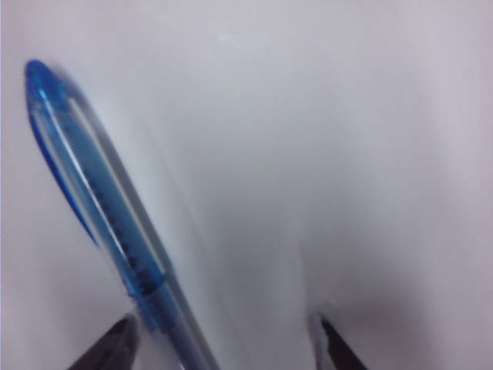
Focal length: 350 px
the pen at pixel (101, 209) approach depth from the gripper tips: 0.8 inches
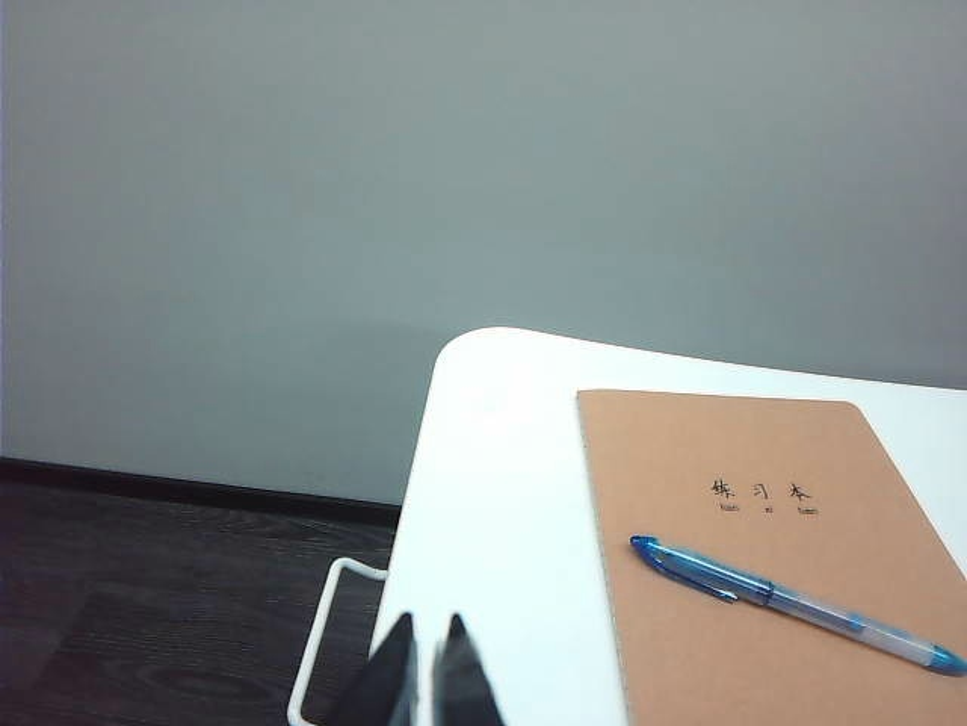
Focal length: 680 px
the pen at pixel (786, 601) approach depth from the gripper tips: 6.3 inches
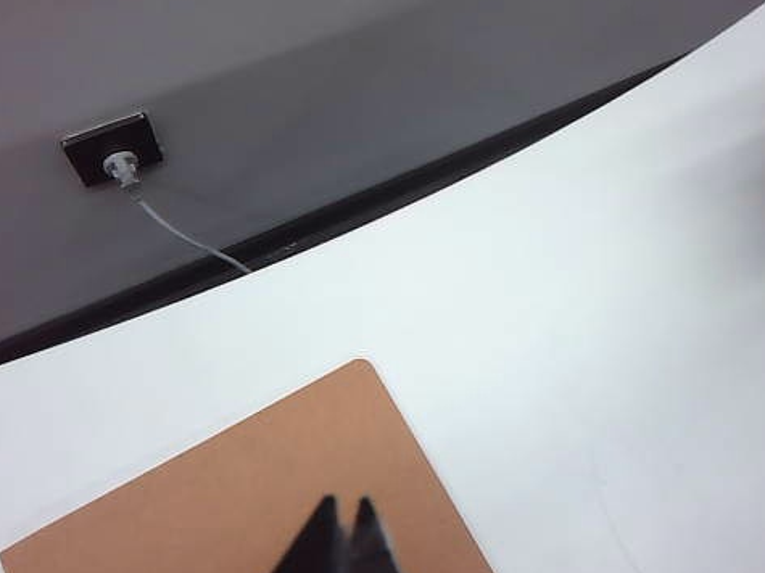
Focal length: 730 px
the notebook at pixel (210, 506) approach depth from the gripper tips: 6.6 inches
